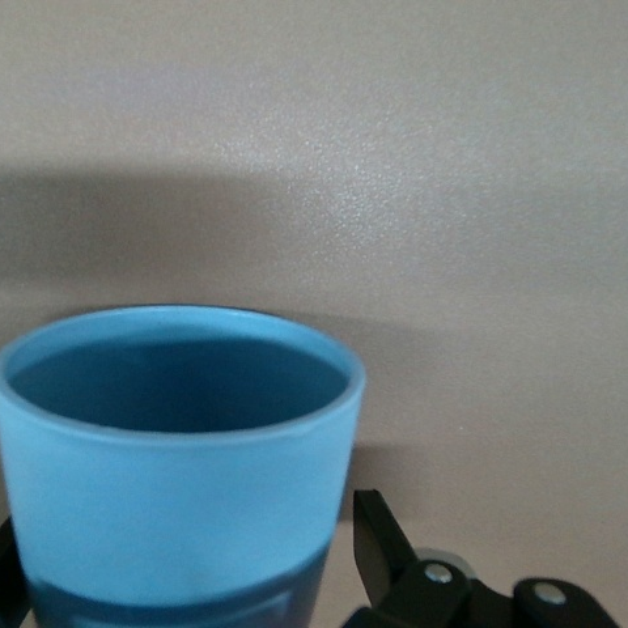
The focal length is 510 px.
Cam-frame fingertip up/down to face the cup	Up
